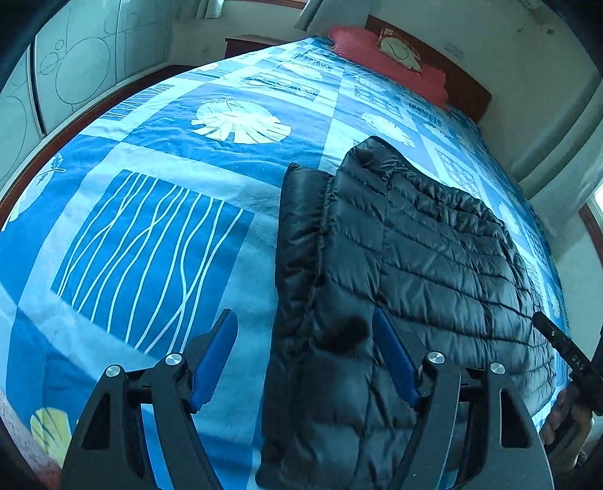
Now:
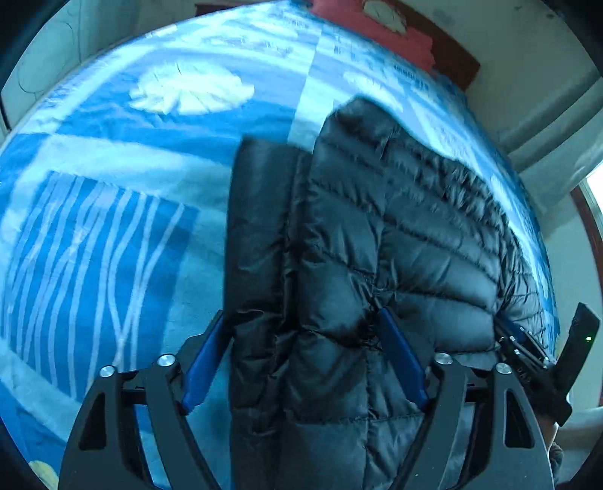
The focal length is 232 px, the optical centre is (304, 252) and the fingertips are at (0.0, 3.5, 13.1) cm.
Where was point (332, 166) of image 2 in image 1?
[348, 187]
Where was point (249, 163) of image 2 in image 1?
[292, 182]
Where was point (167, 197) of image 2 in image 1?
[230, 202]
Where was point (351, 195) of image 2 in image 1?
[362, 205]
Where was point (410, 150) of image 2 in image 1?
[411, 179]
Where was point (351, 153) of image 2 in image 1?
[361, 179]
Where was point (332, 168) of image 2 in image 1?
[350, 187]
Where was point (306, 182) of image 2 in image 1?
[331, 196]
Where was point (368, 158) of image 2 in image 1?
[374, 184]
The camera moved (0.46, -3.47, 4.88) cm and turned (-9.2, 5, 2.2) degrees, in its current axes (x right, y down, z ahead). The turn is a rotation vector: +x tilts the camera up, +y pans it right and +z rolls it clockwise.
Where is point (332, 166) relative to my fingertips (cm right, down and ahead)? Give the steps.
In image 1: (348, 187)
Lens distortion: small
Without the rotation = (348, 187) rotated by (9.2, -5, -2.2) degrees = (326, 144)
Parallax in y = 144 - 166 = -22 px
Pixels from centre = 144 - 252 = -108 px
Depth = (focal length * move down - pixels from centre * move ahead) / parallax = (232 * (-3.47) - (-108) * 4.88) / (-22) = (-805.04 - (-527.04)) / (-22) = -278 / (-22) = 12.6 cm
Right of the camera ~ 1.6 cm
Down from the camera ~ -4.9 cm
From the fingertips = (right, down, depth) - fingertips = (1.6, -4.9, 12.6) - (0.0, 3.5, 13.1) = (1.6, -8.4, -0.5) cm
Between the fingers? no
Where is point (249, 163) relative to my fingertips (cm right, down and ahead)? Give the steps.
In image 1: (292, 182)
Lens distortion: too large to triangulate
Estimated depth ~ 11.4 cm
Right of the camera ~ -2.9 cm
Down from the camera ~ -4.7 cm
From the fingertips = (right, down, depth) - fingertips = (-2.9, -4.7, 11.4) - (0.0, 3.5, 13.1) = (-2.9, -8.2, -1.7) cm
Between the fingers? no
